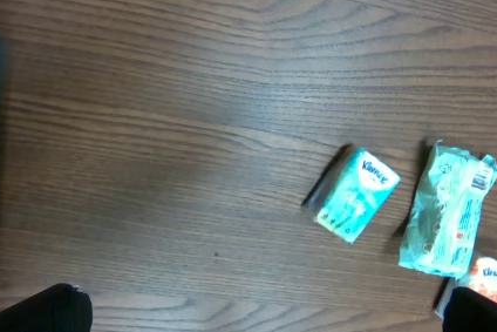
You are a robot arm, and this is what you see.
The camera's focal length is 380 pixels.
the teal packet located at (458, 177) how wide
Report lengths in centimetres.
roughly 6.1cm
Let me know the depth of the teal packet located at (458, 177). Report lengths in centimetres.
roughly 34.3cm
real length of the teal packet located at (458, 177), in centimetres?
roughly 11.5cm
